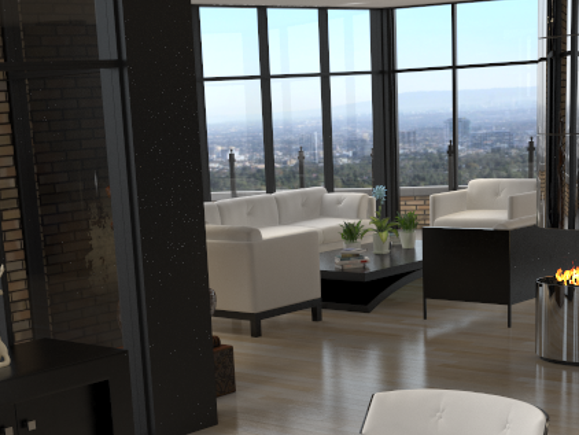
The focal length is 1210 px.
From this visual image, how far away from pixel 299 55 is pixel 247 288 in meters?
4.69

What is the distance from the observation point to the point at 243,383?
795 cm

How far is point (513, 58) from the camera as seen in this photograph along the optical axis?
14.2 meters

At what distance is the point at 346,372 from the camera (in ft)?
26.7

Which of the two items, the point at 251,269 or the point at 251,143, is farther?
the point at 251,143

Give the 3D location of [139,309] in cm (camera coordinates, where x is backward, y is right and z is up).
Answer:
(-652, -81, -49)

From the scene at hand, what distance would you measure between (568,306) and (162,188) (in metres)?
2.94

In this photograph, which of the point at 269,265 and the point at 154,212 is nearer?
the point at 154,212

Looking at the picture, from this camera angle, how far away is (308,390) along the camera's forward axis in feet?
25.2

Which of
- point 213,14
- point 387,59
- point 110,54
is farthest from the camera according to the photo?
point 387,59

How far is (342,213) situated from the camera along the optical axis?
516 inches

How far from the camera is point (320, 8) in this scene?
544 inches

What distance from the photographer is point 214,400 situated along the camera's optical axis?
6.90 metres

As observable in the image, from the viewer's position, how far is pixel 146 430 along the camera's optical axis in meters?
6.58

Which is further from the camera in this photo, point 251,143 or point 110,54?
point 251,143

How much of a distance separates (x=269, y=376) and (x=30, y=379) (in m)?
3.21

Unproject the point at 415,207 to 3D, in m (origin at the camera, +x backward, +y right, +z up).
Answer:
(-14.78, 1.49, 0.09)

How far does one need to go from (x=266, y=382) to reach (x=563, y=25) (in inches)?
114

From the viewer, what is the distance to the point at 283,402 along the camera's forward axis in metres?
7.38

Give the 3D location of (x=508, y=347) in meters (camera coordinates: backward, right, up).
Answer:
(-8.67, 1.56, -0.93)

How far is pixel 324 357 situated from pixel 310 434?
6.67ft

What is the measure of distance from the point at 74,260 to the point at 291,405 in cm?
179

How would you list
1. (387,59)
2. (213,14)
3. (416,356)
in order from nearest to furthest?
(416,356) < (213,14) < (387,59)
